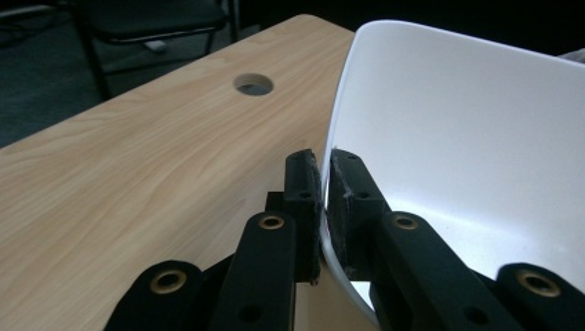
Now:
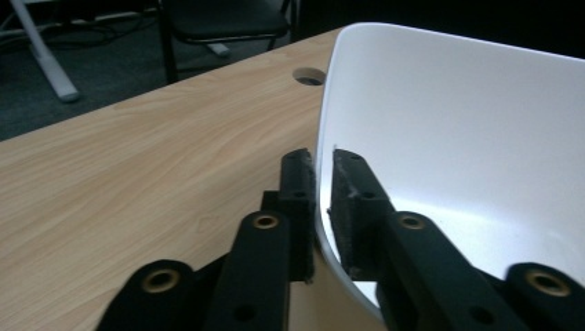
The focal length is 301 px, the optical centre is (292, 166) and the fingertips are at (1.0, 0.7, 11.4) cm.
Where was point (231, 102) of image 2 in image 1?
[162, 129]
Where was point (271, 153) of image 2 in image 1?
[217, 187]
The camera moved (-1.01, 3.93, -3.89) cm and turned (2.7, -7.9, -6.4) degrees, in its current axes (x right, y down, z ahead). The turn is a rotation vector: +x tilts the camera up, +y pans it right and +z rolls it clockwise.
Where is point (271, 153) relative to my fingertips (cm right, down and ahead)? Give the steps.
Match in image 1: (217, 187)
Lens distortion: small
With the camera's turn undone = (217, 187) rotated by (-2.7, 7.9, 6.4) degrees = (257, 195)
Parallax in y = 195 - 153 = 42 px
Pixels from centre = 195 - 166 = 29 px
Depth = (focal length × move down - pixels from centre × move ahead) / parallax = (301 × 3.93 - 29 × (-3.89)) / 42 = (1182.93 - (-112.81)) / 42 = 1295.74 / 42 = 30.9 cm
Right of the camera = (x - centre x) × depth / focal length = (271 - 292) × 30.9 / 301 = -2.2 cm
Down from the camera = (y - centre y) × depth / focal length = (153 - 166) × 30.9 / 301 = -1.3 cm
Offset = (right, down, depth) - fingertips = (-2.2, -1.3, 30.9) - (1.0, 0.7, 11.4) = (-3.2, -2.0, 19.5) cm
Would the fingertips close on that exact spot? no
